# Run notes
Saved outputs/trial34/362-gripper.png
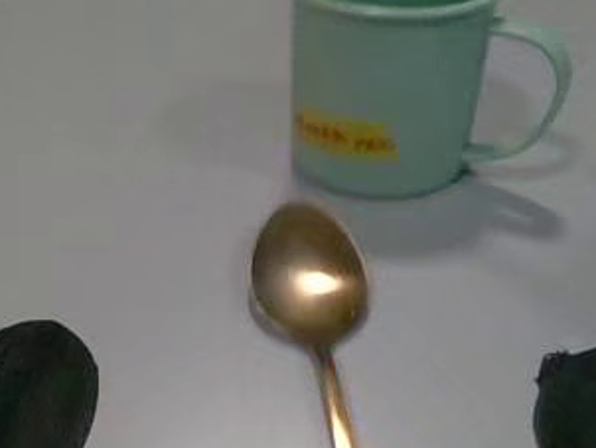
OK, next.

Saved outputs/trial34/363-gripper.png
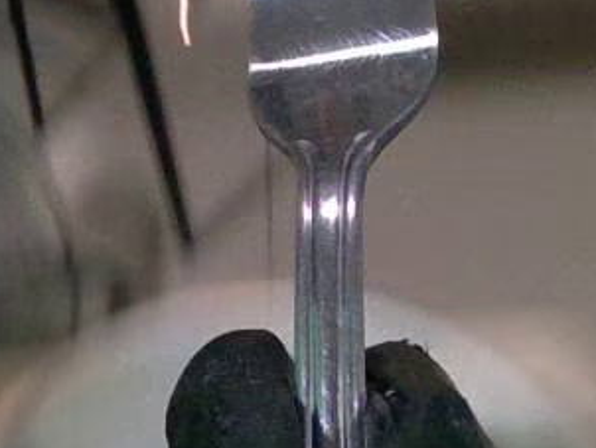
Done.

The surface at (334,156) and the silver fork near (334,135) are 4 mm apart.
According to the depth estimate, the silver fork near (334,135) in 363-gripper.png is 113 mm from the camera.
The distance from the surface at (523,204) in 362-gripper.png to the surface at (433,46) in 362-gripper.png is 80 mm.
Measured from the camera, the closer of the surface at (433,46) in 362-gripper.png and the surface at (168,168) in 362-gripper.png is the surface at (433,46) in 362-gripper.png.
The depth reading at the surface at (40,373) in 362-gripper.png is 82 mm.
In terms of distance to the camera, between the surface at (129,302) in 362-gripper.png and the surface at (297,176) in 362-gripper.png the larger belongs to the surface at (297,176) in 362-gripper.png.
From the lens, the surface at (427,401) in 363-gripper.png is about 78 mm away.
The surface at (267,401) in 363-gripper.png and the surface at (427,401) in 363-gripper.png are 16 mm apart.
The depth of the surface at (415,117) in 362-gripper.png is 323 mm.
